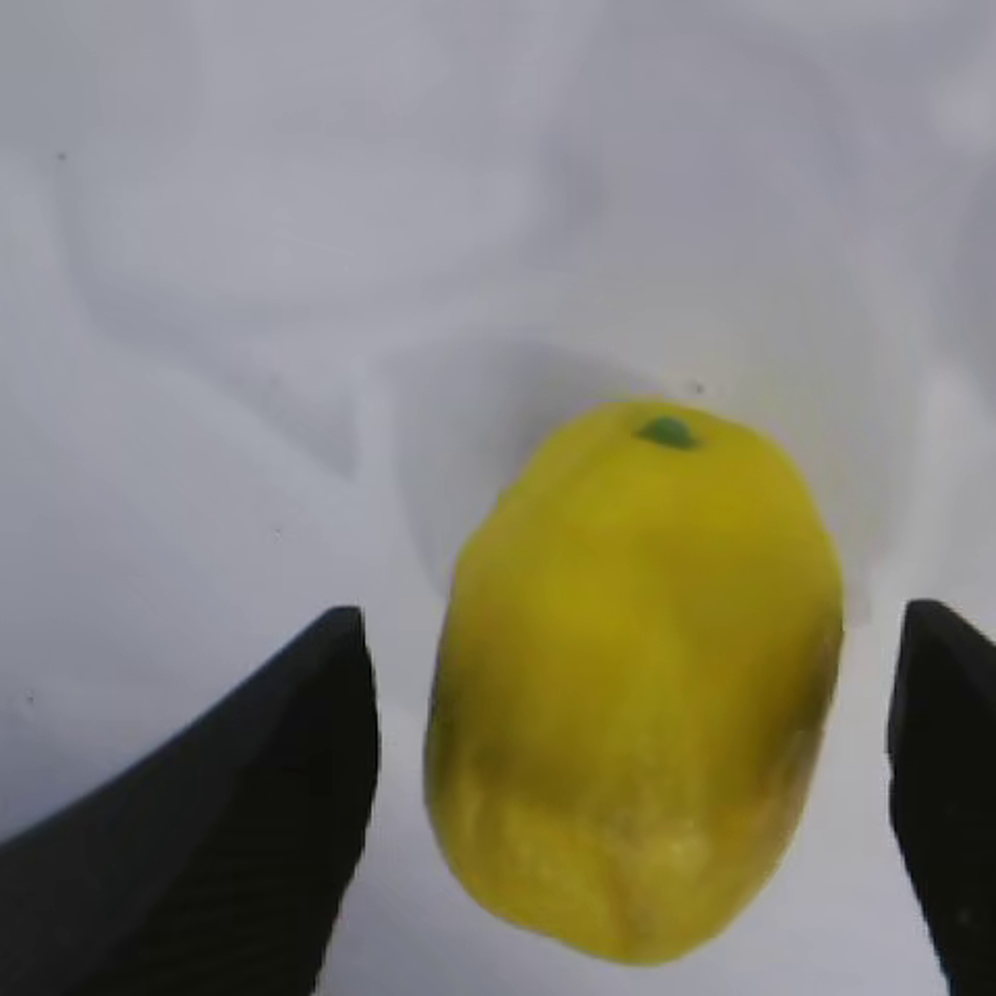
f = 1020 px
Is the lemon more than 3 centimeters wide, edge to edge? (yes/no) yes
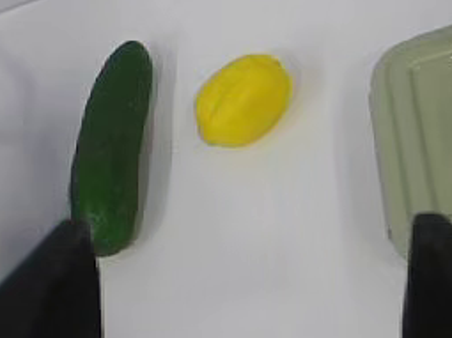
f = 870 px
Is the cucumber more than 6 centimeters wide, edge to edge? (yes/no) no
